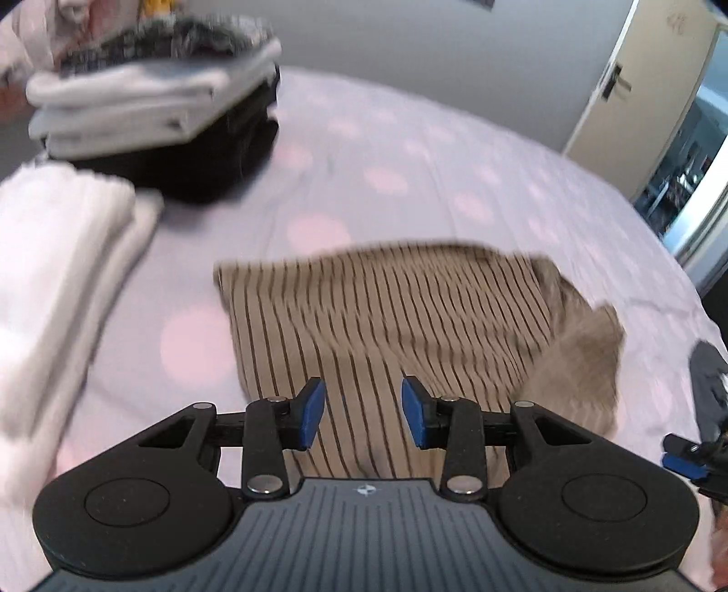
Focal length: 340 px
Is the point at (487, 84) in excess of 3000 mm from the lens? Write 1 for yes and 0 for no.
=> 0
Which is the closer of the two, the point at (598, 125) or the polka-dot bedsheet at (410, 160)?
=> the polka-dot bedsheet at (410, 160)
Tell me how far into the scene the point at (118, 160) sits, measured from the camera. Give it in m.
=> 0.273 m, roughly.
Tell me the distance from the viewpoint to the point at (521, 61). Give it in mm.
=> I'd say 1316 mm.
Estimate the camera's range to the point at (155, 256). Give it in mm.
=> Estimated at 287 mm.
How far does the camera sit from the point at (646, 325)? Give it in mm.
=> It's about 451 mm away.
